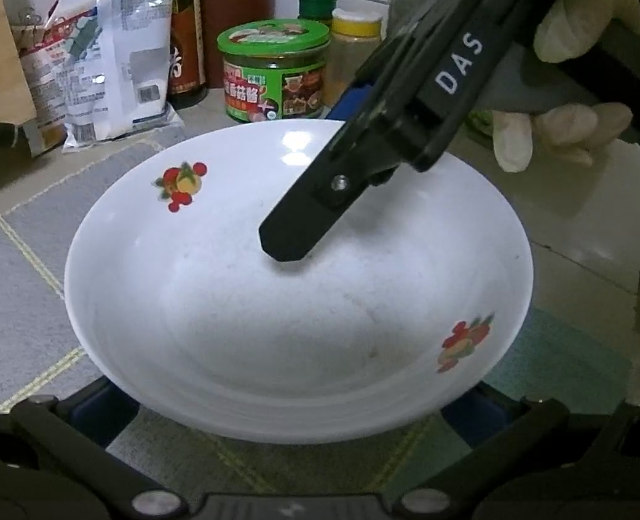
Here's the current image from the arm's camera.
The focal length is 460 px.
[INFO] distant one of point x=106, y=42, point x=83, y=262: point x=106, y=42
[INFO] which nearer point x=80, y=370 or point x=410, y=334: point x=410, y=334
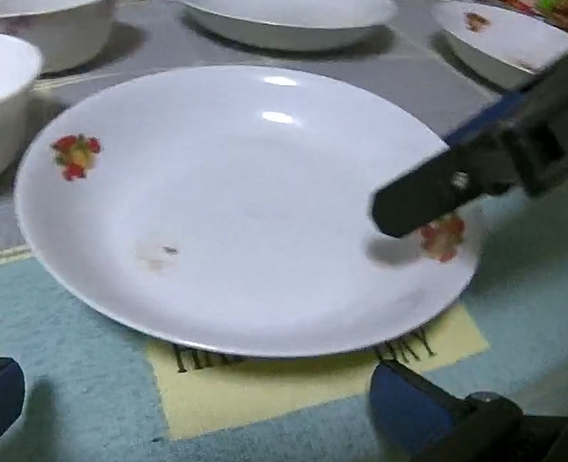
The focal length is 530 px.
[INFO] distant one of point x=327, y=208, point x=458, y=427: point x=327, y=208
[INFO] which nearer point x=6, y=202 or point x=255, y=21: point x=6, y=202
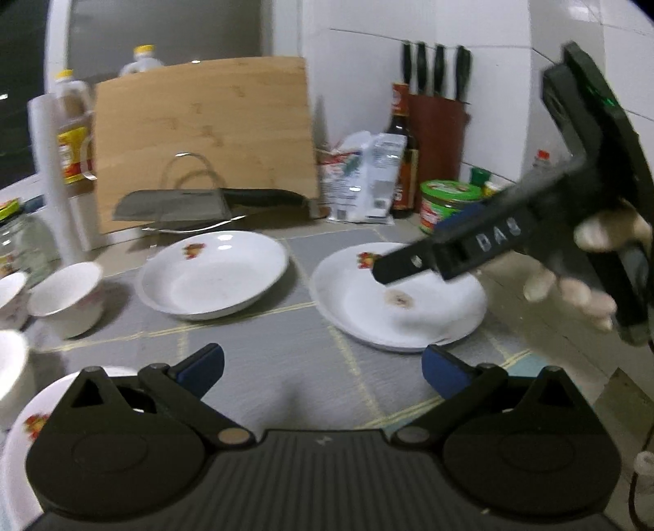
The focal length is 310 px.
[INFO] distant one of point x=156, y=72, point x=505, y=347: point x=156, y=72
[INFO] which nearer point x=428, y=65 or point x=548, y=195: point x=548, y=195
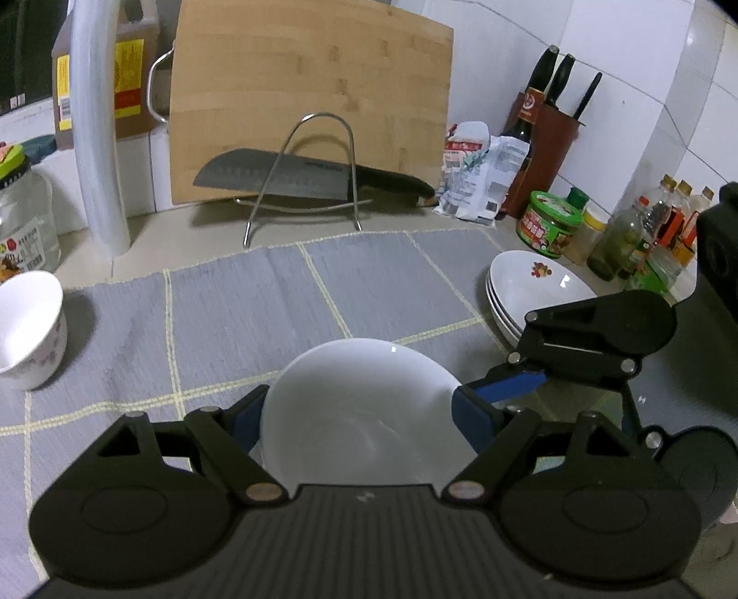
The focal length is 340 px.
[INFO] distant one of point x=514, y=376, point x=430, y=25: point x=430, y=25
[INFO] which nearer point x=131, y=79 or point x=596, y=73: point x=131, y=79
